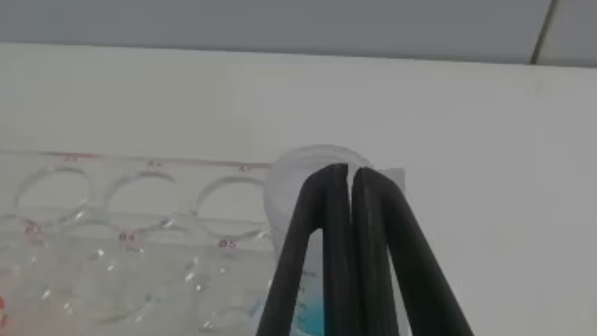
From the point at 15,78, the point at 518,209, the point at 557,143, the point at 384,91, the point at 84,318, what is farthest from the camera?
the point at 15,78

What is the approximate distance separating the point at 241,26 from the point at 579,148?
0.232 metres

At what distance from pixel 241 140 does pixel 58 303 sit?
0.147 metres

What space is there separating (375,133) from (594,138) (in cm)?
13.1

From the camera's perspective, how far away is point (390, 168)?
312mm

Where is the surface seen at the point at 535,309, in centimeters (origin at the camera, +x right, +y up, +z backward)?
(11.1, -6.6, -24.9)

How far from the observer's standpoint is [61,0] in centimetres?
38.9

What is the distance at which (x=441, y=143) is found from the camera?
1.077 feet

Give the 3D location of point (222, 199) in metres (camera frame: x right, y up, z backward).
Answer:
(-0.041, -0.017, -0.300)

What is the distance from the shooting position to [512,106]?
1.147ft

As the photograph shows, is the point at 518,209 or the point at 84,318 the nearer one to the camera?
the point at 84,318

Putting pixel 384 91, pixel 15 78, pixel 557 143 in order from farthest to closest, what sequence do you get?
1. pixel 15 78
2. pixel 384 91
3. pixel 557 143

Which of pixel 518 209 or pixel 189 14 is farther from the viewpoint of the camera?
pixel 189 14

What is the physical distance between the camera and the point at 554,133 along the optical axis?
331mm

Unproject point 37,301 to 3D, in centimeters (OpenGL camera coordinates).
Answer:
(-11.1, -5.7, -22.8)

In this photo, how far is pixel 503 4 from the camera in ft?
1.159

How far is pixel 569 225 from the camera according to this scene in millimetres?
282

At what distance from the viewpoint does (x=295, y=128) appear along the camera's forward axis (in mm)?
343

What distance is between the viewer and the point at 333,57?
0.393 m

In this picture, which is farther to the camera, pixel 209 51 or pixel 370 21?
pixel 209 51

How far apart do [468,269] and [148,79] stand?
0.247m

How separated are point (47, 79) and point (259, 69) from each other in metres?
0.149

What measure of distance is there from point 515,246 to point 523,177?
51mm
